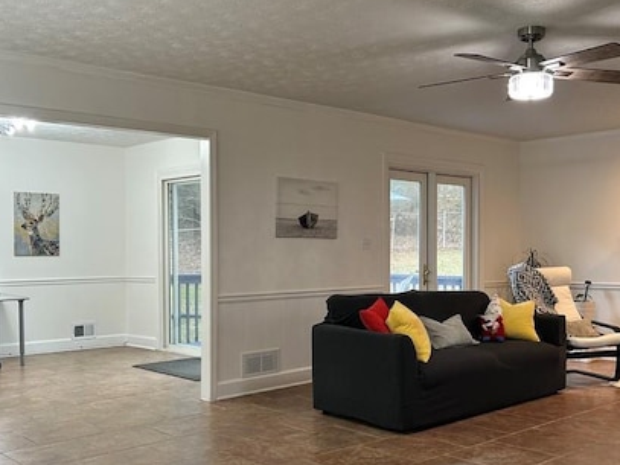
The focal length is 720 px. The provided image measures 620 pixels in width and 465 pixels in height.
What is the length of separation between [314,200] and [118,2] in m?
3.08

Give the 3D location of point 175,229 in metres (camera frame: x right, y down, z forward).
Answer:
(-1.59, -0.03, 8.58)

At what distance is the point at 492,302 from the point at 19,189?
5446mm

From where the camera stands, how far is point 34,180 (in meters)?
8.36

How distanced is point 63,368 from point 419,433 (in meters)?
4.19

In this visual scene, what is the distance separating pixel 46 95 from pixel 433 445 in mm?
3395

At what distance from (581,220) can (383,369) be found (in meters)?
4.37

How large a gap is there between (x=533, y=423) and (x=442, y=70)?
8.37 ft

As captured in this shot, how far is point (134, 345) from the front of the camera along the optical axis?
8948 mm

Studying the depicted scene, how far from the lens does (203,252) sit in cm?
582

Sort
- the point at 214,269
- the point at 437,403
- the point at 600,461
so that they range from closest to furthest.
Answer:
the point at 600,461 < the point at 437,403 < the point at 214,269

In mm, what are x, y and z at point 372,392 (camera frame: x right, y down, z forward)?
(416, 1066, 4752)

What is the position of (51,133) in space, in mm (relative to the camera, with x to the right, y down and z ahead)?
(-2871, -1094, 8062)

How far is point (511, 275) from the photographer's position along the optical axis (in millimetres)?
7243

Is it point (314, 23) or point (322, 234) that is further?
point (322, 234)

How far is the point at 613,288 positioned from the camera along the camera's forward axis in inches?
306

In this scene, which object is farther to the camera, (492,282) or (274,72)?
(492,282)

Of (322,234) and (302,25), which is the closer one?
(302,25)

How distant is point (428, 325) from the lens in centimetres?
533

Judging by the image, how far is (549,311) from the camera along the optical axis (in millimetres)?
6831

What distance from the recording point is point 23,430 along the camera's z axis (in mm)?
4774

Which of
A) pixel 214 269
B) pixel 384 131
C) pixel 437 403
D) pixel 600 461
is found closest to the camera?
pixel 600 461

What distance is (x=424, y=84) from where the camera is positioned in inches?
223
